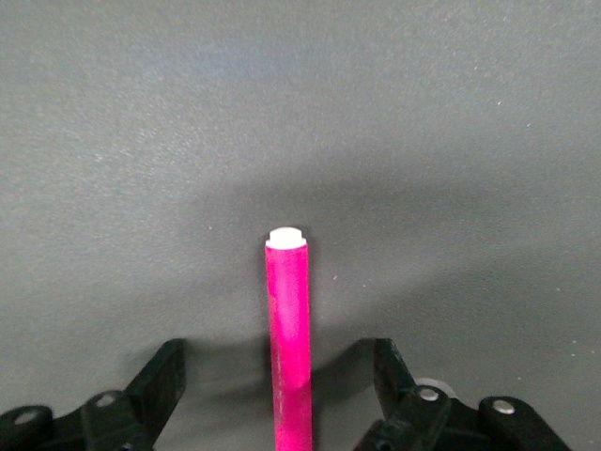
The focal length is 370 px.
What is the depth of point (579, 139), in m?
0.141
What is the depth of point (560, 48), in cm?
13.5
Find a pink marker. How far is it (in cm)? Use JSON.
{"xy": [288, 329], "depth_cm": 13.9}
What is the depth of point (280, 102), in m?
0.133
